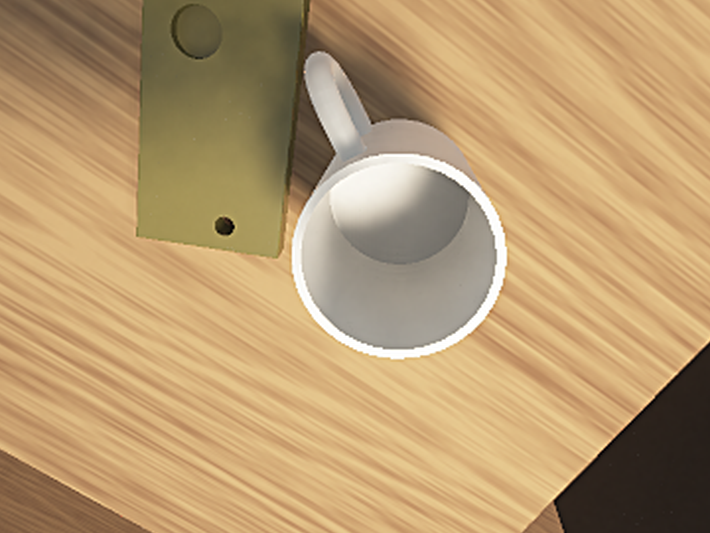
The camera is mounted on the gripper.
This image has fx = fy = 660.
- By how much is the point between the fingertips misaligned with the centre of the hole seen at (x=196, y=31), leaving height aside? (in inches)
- 4.9 inches
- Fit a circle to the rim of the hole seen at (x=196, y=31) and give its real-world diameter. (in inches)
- 0.9 inches
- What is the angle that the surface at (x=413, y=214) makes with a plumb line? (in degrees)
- 90°
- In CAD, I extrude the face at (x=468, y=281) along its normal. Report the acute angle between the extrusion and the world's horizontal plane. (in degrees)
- 0°
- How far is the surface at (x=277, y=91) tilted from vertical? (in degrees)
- 90°
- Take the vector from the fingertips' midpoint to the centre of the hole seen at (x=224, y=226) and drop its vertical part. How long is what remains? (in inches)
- 2.9 inches
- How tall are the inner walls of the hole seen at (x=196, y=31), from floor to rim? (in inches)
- 0.3 inches
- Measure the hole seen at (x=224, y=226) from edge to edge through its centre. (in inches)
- 0.4 inches
